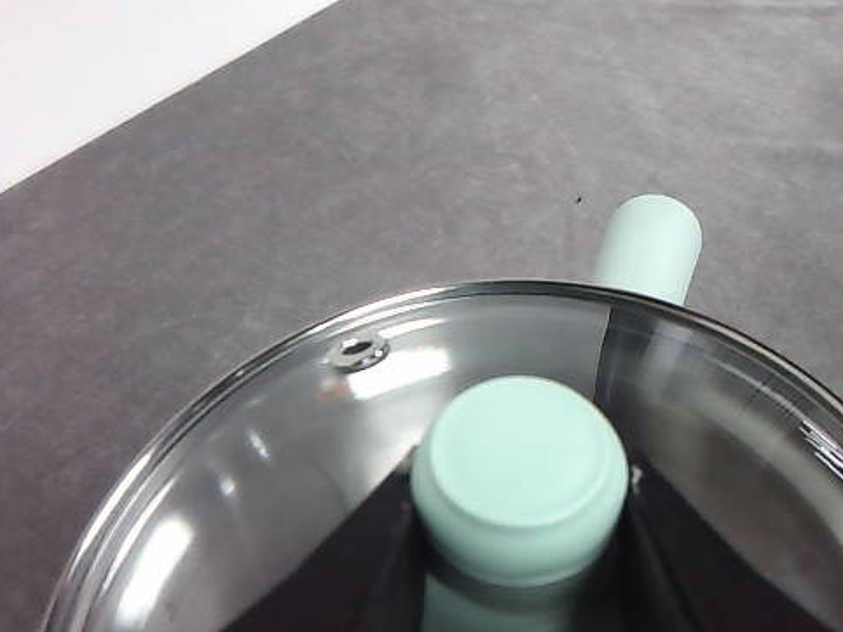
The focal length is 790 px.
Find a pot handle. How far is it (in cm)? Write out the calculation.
Position in the image: (653, 236)
Endpoints: (606, 233), (697, 258)
Size in pixels = √((697 - 606)² + (258 - 233)²) = 94 px
Physical size ≈ 3.0 cm
Depth = focal length · physical size / size in pixels = 790 · 3.0 / 94 = 25.2 cm
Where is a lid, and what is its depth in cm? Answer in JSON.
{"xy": [257, 472], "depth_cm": 17.7}
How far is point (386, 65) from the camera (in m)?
0.565
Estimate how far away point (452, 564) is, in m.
0.107
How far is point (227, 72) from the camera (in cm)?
55.6
